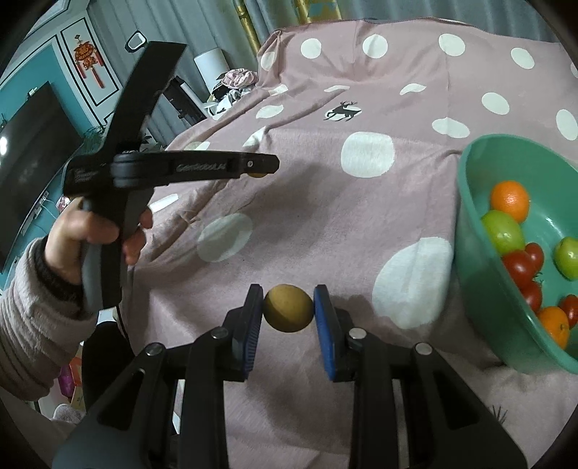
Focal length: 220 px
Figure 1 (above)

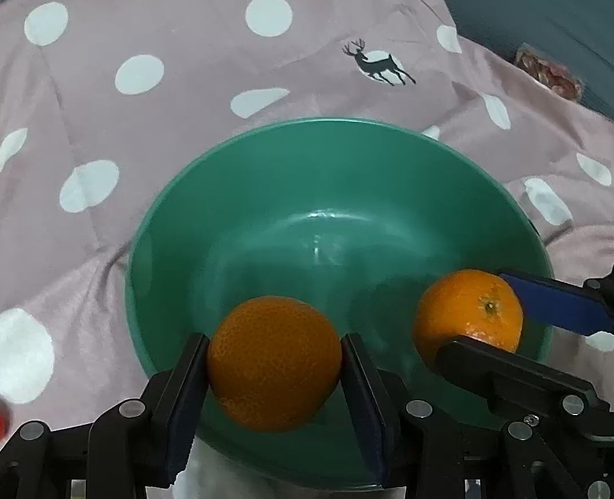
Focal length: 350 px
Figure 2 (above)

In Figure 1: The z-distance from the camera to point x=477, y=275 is 9 centimetres.
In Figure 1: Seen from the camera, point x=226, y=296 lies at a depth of 19 centimetres.
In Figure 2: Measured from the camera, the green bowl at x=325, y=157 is 23 centimetres away.
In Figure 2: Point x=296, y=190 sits 24 centimetres from the camera.
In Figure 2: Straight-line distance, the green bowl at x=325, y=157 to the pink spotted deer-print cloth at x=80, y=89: 37 centimetres.
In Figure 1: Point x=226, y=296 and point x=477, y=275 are 19 centimetres apart.
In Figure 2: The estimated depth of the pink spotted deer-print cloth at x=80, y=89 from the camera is 36 centimetres.
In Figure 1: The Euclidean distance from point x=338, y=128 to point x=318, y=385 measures 34 centimetres.
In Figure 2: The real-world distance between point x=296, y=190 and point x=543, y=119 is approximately 46 centimetres.
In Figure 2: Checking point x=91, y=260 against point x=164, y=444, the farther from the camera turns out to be point x=91, y=260.
